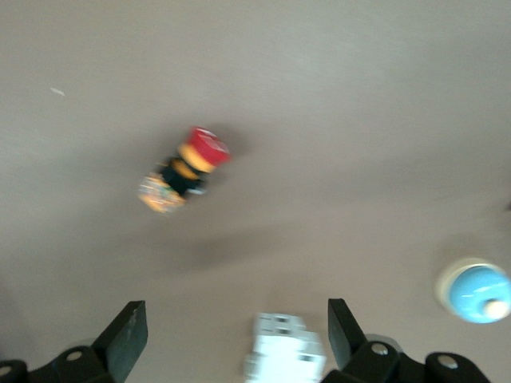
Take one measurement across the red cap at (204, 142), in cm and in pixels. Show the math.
True span ≈ 3.9 cm
Opposite edges: (191, 130), (224, 161)
Span in pixels = √((224 − 191)² + (161 − 130)²) = 45 px
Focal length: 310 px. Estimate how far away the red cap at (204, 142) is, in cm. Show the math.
Depth = focal length × true span ÷ span in pixels = 310 × 3.9 ÷ 45 = 26.9 cm
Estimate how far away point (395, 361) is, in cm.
9.8
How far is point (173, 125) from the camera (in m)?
0.275
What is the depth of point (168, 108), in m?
0.271
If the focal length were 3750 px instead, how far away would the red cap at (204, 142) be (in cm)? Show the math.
Depth = focal length × true span ÷ span in pixels = 3750 × 3.9 ÷ 45 = 325.0 cm
